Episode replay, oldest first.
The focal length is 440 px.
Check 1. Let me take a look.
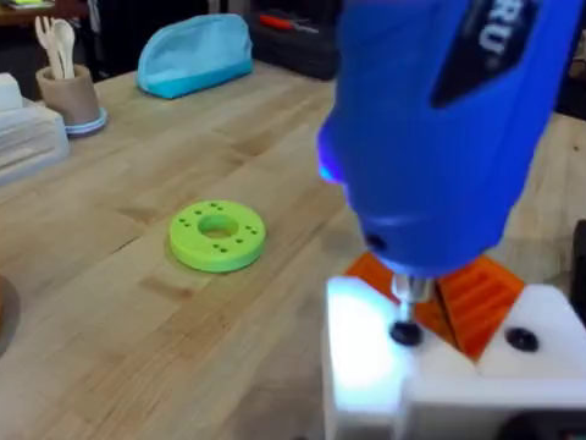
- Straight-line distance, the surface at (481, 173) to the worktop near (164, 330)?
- 303 mm
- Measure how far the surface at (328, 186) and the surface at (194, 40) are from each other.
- 345 mm
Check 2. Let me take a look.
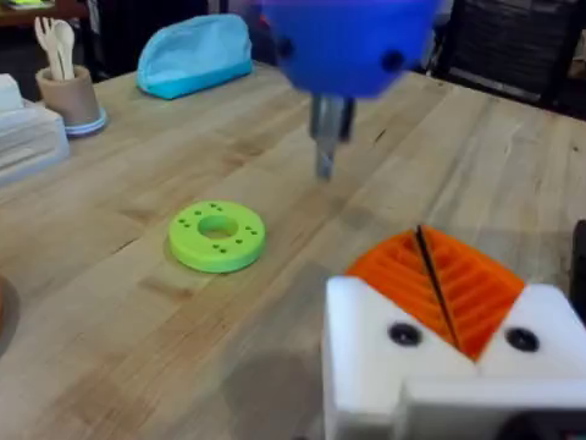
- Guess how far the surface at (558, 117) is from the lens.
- 809 mm
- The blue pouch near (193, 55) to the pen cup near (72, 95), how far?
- 222 mm
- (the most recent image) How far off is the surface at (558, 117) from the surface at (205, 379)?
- 801 mm
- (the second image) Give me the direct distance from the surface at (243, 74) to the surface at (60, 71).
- 325 mm
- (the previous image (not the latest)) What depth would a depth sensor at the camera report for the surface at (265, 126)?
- 644 mm
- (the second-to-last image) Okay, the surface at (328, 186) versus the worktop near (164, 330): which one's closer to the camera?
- the worktop near (164, 330)
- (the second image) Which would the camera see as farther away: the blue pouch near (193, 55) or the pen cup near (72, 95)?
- the blue pouch
